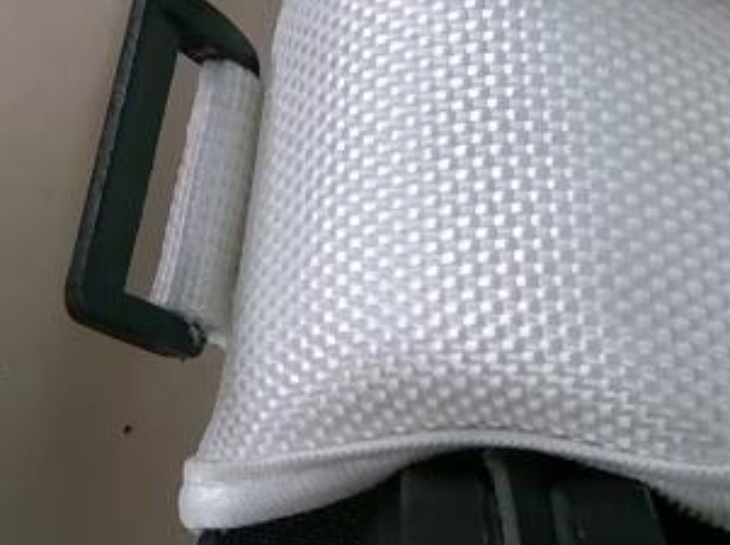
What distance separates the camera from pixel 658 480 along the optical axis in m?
0.067

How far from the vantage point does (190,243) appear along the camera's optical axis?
0.327 ft

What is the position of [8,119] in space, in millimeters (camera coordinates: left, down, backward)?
(59, -25, -164)

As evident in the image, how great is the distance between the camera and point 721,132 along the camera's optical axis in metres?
0.080

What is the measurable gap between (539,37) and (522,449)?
0.118 ft

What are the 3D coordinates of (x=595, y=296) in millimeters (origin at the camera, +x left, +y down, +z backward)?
(-18, 2, -72)

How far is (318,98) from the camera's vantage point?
0.296 feet

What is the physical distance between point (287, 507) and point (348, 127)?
0.111ft

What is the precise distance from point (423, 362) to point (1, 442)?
0.271ft

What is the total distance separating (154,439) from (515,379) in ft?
0.235

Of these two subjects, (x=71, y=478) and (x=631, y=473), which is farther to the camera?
(x=71, y=478)

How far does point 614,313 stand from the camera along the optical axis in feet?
0.234

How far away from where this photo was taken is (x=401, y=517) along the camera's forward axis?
0.227 ft

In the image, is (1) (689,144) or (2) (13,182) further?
(2) (13,182)

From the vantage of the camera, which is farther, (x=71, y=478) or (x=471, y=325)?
(x=71, y=478)

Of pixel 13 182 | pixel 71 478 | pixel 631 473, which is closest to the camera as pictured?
pixel 631 473

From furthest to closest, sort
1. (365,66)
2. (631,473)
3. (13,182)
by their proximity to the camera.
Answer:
1. (13,182)
2. (365,66)
3. (631,473)

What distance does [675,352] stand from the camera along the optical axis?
0.070 meters

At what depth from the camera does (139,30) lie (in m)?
0.108

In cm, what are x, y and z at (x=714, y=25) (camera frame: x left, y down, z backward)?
(-3.1, -2.2, -8.5)

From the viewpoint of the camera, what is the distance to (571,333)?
71 mm
